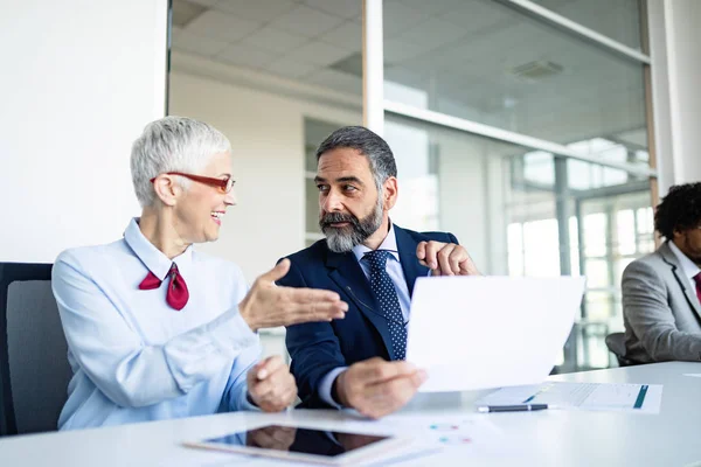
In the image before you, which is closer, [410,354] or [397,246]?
[410,354]

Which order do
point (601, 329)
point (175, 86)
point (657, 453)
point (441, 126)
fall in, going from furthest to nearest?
point (175, 86) → point (601, 329) → point (441, 126) → point (657, 453)

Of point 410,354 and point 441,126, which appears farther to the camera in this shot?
point 441,126

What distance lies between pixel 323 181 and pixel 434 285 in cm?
100

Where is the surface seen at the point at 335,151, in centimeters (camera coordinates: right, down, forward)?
(-5, -27, 202)

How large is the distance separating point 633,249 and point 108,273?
403cm

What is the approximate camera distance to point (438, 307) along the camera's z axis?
42.9 inches

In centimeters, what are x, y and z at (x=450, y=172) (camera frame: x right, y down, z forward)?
(55, -34, 335)

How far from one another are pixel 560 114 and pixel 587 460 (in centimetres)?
367

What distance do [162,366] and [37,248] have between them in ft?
3.79

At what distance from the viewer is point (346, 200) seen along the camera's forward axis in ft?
6.55

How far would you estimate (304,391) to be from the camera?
4.50 feet

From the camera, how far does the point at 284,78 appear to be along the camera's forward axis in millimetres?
7004

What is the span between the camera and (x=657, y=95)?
487 centimetres

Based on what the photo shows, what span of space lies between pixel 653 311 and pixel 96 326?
2390 millimetres

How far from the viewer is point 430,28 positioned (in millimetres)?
3418

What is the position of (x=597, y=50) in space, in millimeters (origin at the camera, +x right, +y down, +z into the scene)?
(1844, -1365, 4566)

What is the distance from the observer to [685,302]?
286cm

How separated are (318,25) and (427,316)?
4.90 m

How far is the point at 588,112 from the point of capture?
4.35 m

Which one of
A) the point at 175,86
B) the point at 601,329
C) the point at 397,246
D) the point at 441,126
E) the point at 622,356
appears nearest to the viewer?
the point at 397,246

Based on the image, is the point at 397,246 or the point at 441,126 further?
the point at 441,126

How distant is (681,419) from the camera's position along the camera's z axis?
3.67 feet
